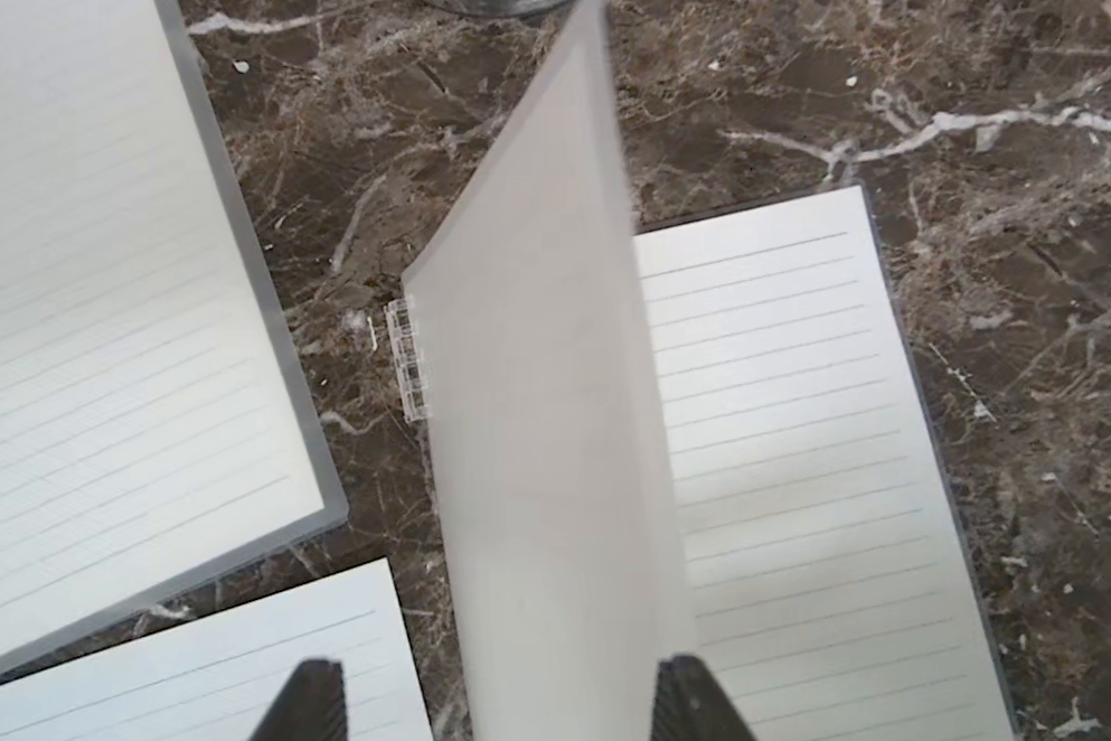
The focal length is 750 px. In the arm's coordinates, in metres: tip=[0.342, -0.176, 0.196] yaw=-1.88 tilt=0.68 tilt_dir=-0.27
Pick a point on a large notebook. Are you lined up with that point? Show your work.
Large notebook: at (62, 447)
Spot straight below the gripper: (513, 536)
Offset right in the image ~ -0.170 m
Offset up in the image ~ 0.030 m
Image right, in the arm's axes = (cos(yaw), sin(yaw)) = (cos(-1.88), sin(-1.88)) = (-0.304, -0.953)
Image up, in the arm's axes = (-sin(yaw), cos(yaw)) = (0.953, -0.304)
Move = offset right * image right + offset up * image up = -0.170 * (-0.304, -0.953) + 0.030 * (0.953, -0.304) = (0.080, 0.153) m
Target = tip + move = (0.342, -0.176) + (0.080, 0.153) = (0.422, -0.023) m
Distance to move = sqrt(0.080**2 + 0.153**2) = 0.173 m
Lined up (within 0.02 m)? 0.173 >= 0.02, so no
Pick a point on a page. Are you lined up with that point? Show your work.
Page: at (845, 643)
Spot straight below the gripper: (513, 536)
Offset right in the image ~ 0.118 m
Offset up in the image ~ -0.034 m
Image right, in the arm's axes = (cos(yaw), sin(yaw)) = (cos(-1.88), sin(-1.88)) = (-0.304, -0.953)
Image up, in the arm's axes = (-sin(yaw), cos(yaw)) = (0.953, -0.304)
Move = offset right * image right + offset up * image up = 0.118 * (-0.304, -0.953) + (-0.034) * (0.953, -0.304) = (-0.068, -0.102) m
Target = tip + move = (0.342, -0.176) + (-0.068, -0.102) = (0.274, -0.278) m
Distance to move = sqrt((-0.068)**2 + (-0.102)**2) = 0.123 m
Lined up (within 0.02 m)? 0.123 >= 0.02, so no
